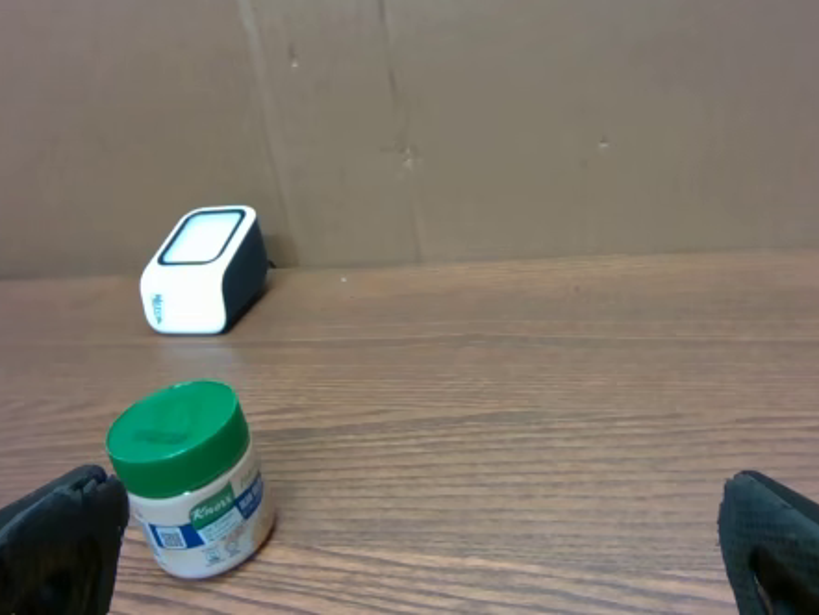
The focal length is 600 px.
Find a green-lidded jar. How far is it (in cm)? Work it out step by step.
Position in the image: (176, 438)
Edge pixels: (158, 391), (229, 568)
Apparent size = sqrt((229 - 158)^2 + (568 - 391)^2) = 191 px
True size ≈ 10.0 cm
Depth = focal length * true size / apparent size = 600 * 10.0 / 191 = 31.4 cm
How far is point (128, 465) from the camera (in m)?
0.282
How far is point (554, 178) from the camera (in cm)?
59.9
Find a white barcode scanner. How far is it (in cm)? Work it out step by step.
Position in the image: (202, 282)
Edge pixels: (145, 270), (265, 270)
Apparent size = 265 - 145 = 120 px
True size ≈ 11.5 cm
Depth = focal length * true size / apparent size = 600 * 11.5 / 120 = 57.5 cm
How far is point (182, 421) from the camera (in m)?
0.304
